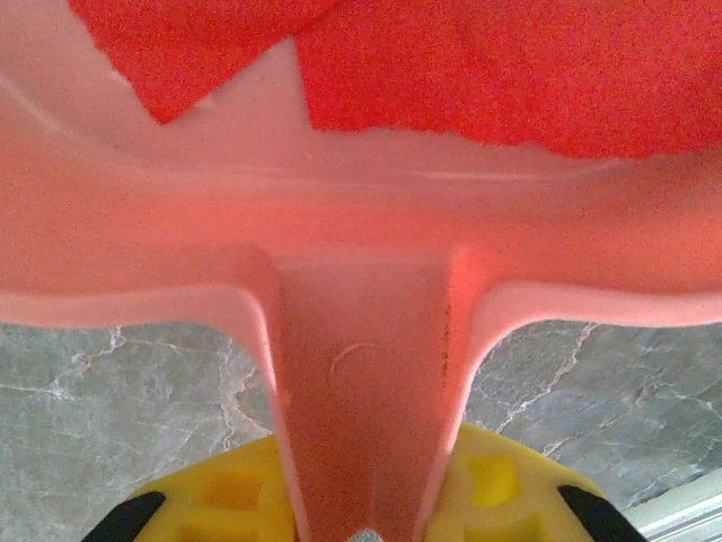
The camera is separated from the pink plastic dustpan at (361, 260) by 2 inches.
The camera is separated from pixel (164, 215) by 3 inches.
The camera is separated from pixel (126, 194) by 3 inches.
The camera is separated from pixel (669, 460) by 6 inches.
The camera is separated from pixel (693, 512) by 7 inches.
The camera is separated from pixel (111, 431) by 5 inches.
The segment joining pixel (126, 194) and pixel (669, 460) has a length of 7 inches.
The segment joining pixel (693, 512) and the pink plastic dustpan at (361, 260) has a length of 9 inches.
